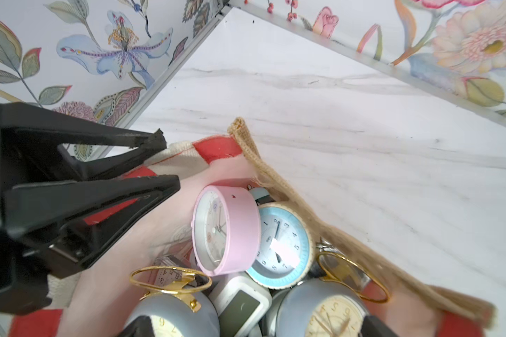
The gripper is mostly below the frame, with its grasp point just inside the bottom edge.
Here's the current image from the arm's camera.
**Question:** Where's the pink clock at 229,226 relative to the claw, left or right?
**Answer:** left

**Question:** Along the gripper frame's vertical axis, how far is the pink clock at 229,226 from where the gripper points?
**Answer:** down 2.1 centimetres

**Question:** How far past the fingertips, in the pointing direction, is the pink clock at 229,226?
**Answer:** 10.6 centimetres

